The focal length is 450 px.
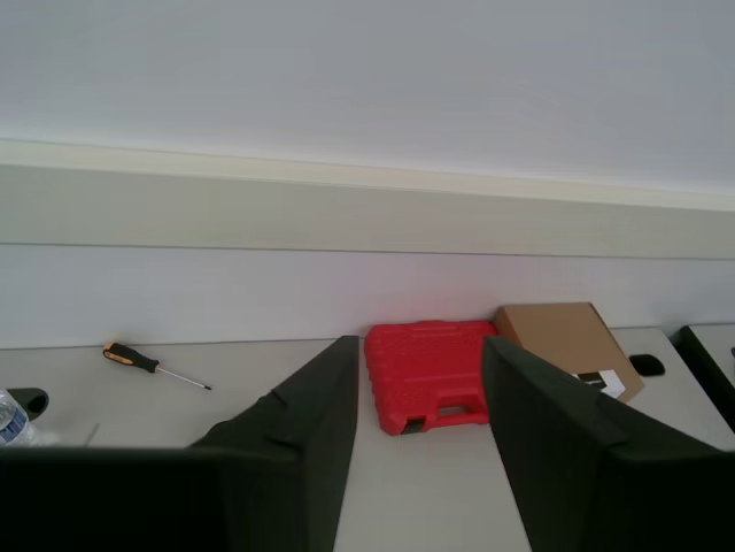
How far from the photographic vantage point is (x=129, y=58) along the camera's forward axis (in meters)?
0.443

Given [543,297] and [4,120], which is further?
[543,297]

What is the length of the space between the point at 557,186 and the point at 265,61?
1.439 ft

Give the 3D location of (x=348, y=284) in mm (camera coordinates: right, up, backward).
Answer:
(-31, -16, -735)

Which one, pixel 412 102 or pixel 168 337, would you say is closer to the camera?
pixel 412 102

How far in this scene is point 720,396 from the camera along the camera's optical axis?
87.9 cm

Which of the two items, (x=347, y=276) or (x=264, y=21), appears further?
(x=347, y=276)

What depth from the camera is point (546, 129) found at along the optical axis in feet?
1.924

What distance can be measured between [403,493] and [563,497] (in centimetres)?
68.5

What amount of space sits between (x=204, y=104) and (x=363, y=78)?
176mm

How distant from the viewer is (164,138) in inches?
20.25

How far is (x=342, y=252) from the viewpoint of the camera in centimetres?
67.6

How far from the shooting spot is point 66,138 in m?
0.495

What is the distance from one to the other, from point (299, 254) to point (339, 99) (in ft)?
0.783

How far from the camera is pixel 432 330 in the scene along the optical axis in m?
0.821

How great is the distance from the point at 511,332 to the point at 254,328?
452 mm

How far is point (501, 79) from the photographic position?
0.523 m

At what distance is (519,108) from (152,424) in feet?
2.308

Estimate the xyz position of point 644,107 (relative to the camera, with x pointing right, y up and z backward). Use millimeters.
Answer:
(363, 219, -585)

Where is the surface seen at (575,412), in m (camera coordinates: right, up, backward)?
(0.031, -0.020, -0.066)

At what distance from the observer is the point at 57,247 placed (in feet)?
1.926
